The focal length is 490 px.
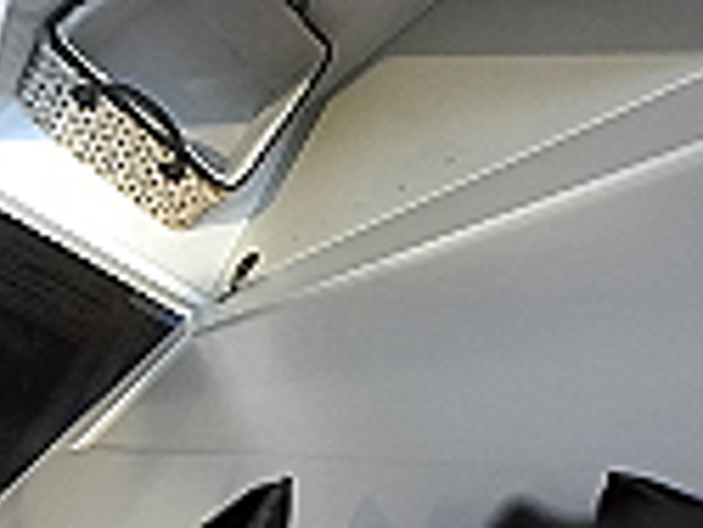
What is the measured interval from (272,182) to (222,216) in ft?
0.358

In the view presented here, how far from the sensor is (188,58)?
78.3 centimetres

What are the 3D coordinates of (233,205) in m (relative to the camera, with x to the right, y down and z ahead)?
(-0.211, -0.106, 0.886)

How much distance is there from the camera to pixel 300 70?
83.7cm

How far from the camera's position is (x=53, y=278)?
0.744 meters

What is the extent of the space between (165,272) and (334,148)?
329 millimetres

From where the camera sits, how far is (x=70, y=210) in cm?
71.5

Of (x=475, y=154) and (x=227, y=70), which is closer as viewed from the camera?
(x=475, y=154)

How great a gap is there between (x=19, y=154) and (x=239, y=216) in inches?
13.12

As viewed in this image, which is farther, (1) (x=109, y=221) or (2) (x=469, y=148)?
(1) (x=109, y=221)

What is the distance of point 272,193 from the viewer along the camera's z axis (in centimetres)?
85.5

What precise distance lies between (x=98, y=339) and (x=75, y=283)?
0.093m

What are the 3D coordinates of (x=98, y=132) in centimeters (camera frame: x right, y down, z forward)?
(-34.1, -17.8, 67.0)

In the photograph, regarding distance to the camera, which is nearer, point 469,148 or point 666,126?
point 666,126

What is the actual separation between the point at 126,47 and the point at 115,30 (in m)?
0.025

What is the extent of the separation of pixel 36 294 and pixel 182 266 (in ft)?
0.675

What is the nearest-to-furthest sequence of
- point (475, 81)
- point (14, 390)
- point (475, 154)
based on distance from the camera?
point (475, 154) → point (475, 81) → point (14, 390)

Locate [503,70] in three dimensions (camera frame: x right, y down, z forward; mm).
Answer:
(151, -193, 485)

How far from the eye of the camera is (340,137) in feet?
2.453

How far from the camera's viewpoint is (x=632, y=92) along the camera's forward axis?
315 mm

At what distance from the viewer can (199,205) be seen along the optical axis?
73.4 cm

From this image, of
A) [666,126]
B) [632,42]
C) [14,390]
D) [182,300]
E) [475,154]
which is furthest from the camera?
[182,300]

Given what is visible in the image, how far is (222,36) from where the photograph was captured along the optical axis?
0.818 metres
